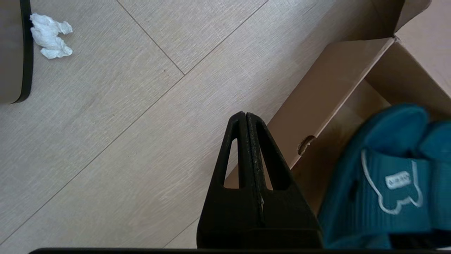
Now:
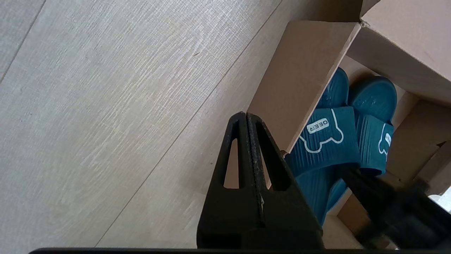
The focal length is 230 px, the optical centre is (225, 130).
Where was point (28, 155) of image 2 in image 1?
[121, 181]
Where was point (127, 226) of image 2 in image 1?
out of view
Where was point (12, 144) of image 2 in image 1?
[114, 171]
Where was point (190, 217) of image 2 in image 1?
out of view
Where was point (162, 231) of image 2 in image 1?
out of view
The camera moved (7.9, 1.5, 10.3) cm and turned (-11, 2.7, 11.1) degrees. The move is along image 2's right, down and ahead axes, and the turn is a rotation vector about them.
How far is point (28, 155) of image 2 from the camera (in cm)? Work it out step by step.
In image 1: (121, 181)
Lens distortion: small
With the camera's turn undone = (121, 181) rotated by (11, -2.7, -11.1) degrees = (119, 157)
Parallax in x = 119 - 28 = 91 px
Pixels from centre = 119 - 225 = -106 px
Depth = (focal length * move right - pixels from centre * move ahead) / parallax = (230 * 7.9 - (-106) * 10.3) / 91 = (1817 - (-1091.8)) / 91 = 2908.8 / 91 = 32.0 cm
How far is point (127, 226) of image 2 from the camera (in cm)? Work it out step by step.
In image 1: out of view, so can't triangulate
Depth: about 39.3 cm
